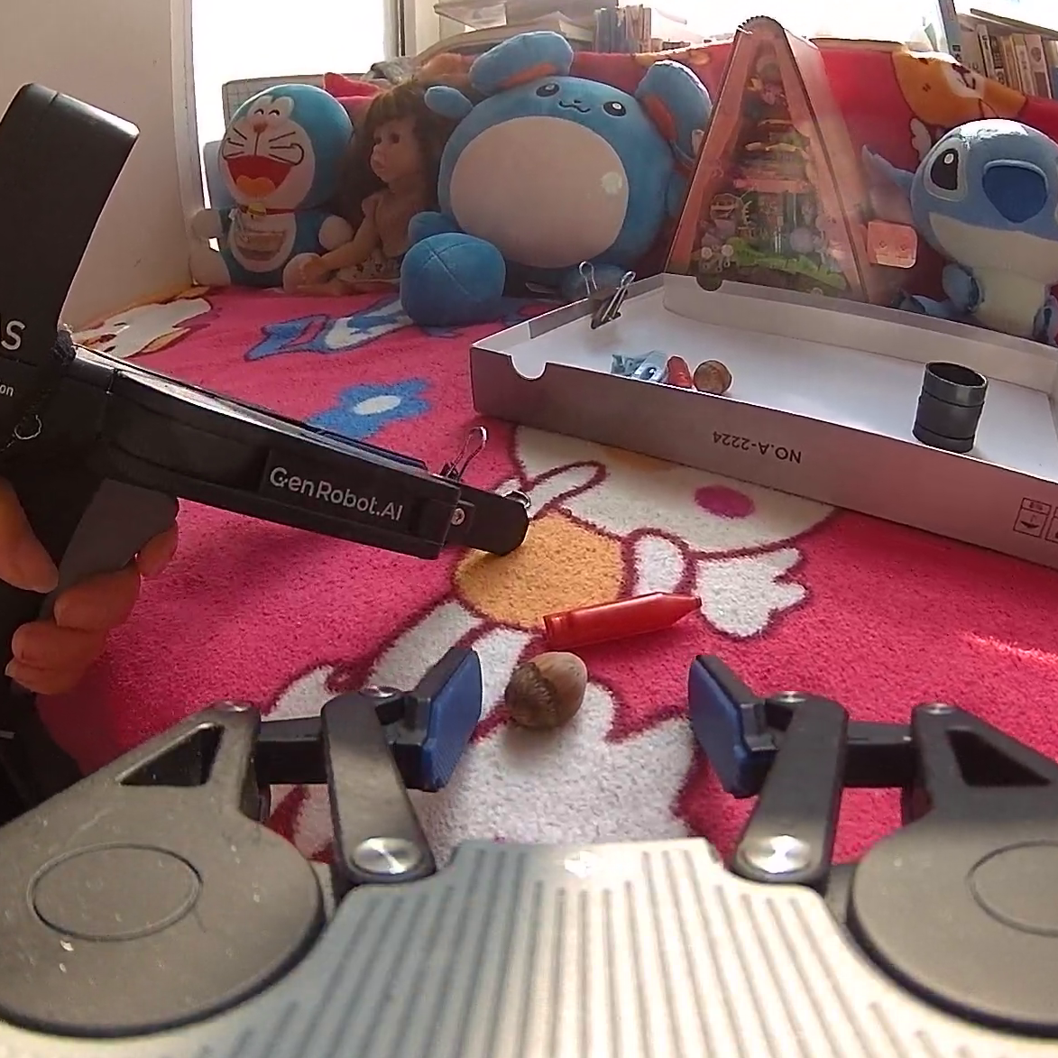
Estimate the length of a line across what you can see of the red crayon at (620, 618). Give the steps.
True size ≈ 4.7 cm
Endpoints: (545, 635), (700, 602)
Size in the image = √((700 − 545)² + (635 − 602)²) = 158 px
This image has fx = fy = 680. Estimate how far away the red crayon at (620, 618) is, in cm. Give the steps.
Distance = focal length × true size / size in the image = 680 × 4.7 / 158 = 20.2 cm
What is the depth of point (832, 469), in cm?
24.8
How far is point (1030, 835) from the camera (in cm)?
5.1
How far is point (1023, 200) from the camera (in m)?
0.348
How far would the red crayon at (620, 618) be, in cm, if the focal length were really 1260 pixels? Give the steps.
Distance = focal length × true size / size in the image = 1260 × 4.7 / 158 = 37.5 cm
